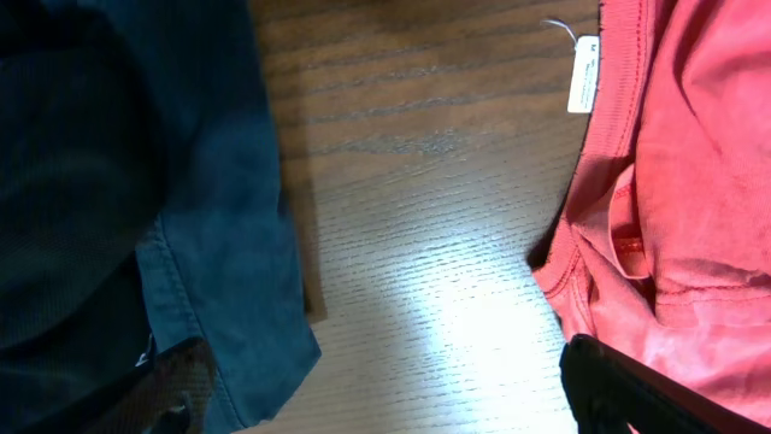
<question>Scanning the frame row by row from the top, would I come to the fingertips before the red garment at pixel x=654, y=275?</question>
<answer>No.</answer>
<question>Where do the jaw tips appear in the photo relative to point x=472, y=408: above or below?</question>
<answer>In the photo, the jaw tips are above point x=472, y=408.</answer>
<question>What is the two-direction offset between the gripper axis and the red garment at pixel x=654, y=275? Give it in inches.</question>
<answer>Go 4.9 in to the right and 1.2 in down.</answer>
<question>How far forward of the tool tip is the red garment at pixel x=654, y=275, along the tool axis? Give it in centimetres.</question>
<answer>Roughly 7.8 cm.</answer>
